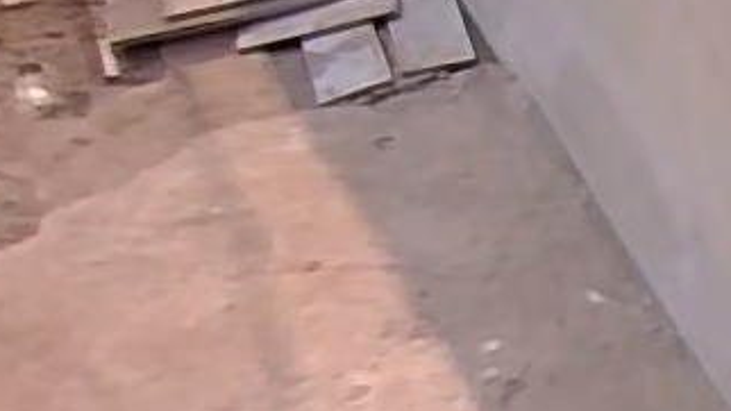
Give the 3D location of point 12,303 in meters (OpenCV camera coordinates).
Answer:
(-0.343, 0.095, 1.355)

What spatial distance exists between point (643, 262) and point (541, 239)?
0.120 metres

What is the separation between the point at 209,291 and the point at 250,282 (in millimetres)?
40

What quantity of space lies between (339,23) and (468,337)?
60.6 cm

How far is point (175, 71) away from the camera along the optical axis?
1.690 metres

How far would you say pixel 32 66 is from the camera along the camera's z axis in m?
1.754

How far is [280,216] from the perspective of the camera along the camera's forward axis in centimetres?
138.3

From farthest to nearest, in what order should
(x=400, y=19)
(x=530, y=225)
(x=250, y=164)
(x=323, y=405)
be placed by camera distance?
1. (x=400, y=19)
2. (x=250, y=164)
3. (x=530, y=225)
4. (x=323, y=405)

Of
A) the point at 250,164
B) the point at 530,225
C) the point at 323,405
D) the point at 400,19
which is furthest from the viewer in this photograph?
the point at 400,19

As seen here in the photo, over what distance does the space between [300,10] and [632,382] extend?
2.555 ft

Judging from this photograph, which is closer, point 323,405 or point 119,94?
point 323,405

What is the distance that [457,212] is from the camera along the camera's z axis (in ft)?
4.393

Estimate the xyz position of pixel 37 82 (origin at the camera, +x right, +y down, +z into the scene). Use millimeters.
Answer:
(-412, -156, 1736)

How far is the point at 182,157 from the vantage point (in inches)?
59.96

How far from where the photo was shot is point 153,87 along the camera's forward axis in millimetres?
1673

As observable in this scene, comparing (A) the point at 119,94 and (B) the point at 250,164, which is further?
(A) the point at 119,94

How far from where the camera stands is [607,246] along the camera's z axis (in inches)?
49.10

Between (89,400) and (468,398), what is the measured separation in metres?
0.332

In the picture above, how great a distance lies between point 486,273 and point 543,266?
0.176 feet

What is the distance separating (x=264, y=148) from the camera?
1.467 m

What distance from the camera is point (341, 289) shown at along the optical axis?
50.01 inches

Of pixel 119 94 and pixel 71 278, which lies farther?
pixel 119 94

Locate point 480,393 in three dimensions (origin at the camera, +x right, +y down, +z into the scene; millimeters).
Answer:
(98, 160, 1129)
